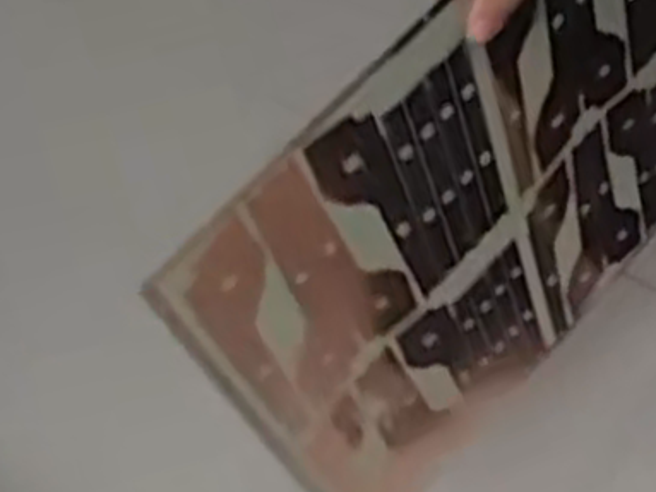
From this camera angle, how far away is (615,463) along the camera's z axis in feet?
4.154

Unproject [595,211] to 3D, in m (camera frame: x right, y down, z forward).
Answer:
(0.187, -0.024, 0.893)

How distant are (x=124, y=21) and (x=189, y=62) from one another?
244mm

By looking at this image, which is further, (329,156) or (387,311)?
(387,311)

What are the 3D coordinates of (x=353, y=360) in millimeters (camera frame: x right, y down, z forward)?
(15, 66, 751)

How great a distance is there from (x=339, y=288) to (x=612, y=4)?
0.231 m

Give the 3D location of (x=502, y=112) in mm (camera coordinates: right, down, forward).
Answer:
(98, -75, 718)

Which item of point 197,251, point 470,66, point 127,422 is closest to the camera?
point 197,251

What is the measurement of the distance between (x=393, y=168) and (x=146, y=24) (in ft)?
5.623

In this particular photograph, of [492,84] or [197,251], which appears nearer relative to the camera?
[197,251]

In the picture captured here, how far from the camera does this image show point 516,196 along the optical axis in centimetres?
78.4

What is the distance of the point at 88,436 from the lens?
3.813 ft

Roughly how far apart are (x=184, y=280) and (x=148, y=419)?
0.623m

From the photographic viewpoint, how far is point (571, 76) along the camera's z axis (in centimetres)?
75.0

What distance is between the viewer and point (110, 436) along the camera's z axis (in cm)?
117.8

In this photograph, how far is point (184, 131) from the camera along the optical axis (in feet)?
8.247

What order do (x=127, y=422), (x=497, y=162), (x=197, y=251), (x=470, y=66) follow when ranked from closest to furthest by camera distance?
(x=197, y=251)
(x=470, y=66)
(x=497, y=162)
(x=127, y=422)

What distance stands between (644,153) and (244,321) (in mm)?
384

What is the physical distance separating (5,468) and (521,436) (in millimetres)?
476

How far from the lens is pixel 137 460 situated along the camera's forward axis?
3.878 ft

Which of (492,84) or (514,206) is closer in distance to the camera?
(492,84)

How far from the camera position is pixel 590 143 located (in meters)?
0.833

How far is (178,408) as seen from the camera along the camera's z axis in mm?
1193
